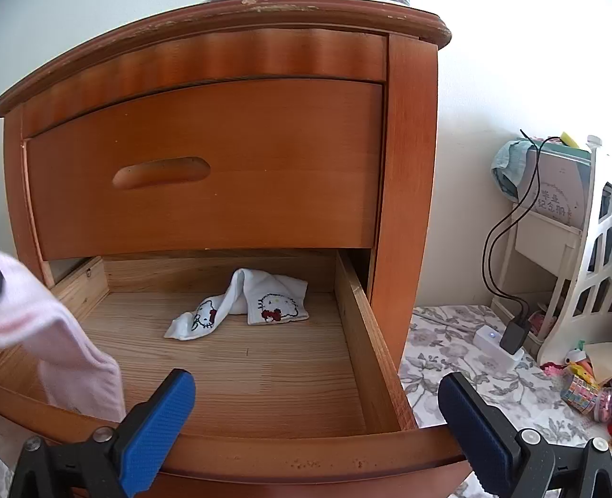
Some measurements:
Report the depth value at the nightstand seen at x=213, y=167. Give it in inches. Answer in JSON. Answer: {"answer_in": 9.0}
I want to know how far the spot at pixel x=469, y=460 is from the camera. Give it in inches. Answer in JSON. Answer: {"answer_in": 2.4}
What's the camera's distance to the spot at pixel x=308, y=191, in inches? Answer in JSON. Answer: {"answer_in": 9.4}
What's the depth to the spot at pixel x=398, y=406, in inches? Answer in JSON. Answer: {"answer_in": 5.3}
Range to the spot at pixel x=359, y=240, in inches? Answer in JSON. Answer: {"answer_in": 10.0}
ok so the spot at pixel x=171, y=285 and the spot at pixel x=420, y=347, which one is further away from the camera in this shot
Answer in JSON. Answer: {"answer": "spot at pixel x=420, y=347"}
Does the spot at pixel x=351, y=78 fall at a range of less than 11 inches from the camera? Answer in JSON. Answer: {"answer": true}
